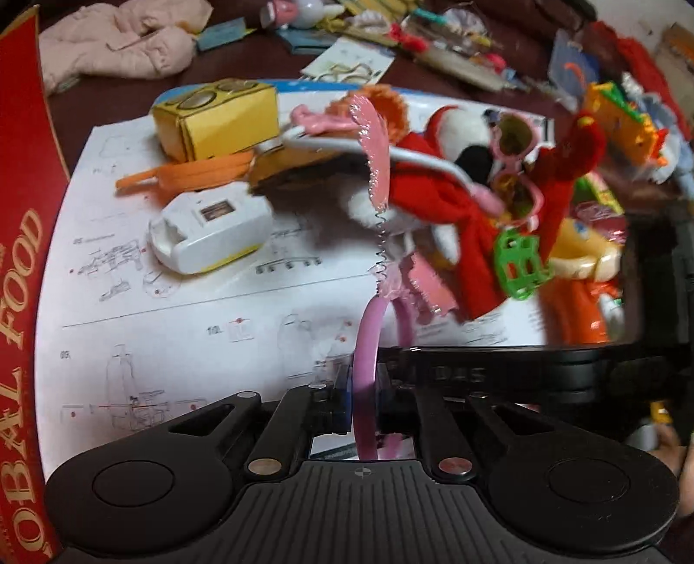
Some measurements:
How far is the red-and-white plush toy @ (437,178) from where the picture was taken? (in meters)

0.233

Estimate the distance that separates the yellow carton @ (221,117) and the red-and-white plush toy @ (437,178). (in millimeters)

190

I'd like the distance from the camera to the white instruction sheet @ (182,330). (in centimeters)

21.5

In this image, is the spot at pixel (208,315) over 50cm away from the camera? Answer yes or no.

no

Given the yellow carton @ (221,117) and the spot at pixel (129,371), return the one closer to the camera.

spot at pixel (129,371)

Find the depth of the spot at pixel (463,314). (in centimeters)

28.0

